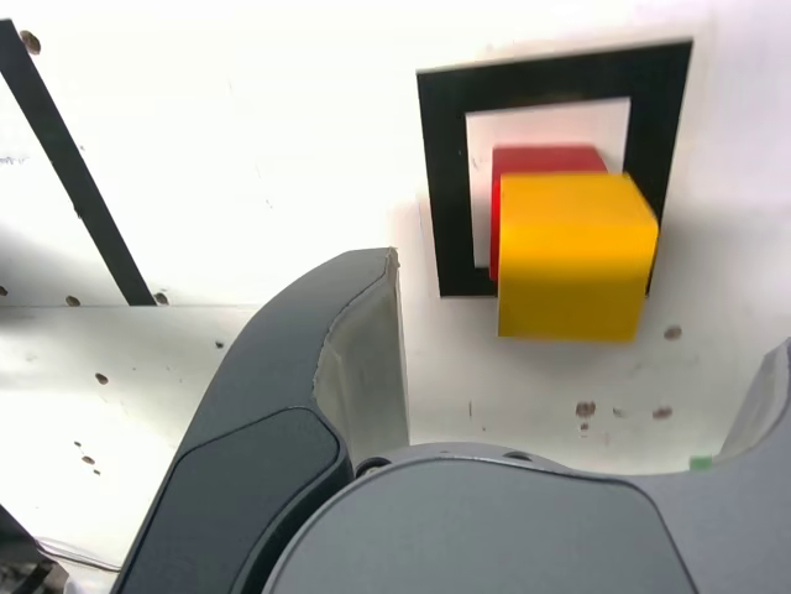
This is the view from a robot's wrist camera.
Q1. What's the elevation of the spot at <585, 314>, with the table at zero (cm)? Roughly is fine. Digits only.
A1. 8

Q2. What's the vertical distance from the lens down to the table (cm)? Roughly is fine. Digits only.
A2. 20

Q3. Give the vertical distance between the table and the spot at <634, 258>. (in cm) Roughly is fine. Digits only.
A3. 8

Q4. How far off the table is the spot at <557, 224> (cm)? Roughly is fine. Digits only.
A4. 7

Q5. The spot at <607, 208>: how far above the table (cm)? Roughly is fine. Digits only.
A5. 6

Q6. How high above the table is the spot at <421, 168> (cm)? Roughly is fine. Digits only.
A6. 0

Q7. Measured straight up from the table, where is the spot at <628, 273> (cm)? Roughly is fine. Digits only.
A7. 8

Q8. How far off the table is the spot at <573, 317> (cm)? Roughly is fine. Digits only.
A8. 8

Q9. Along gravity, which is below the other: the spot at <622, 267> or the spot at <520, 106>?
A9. spot at <520, 106>

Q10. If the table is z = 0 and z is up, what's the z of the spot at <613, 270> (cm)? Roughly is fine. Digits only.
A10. 8

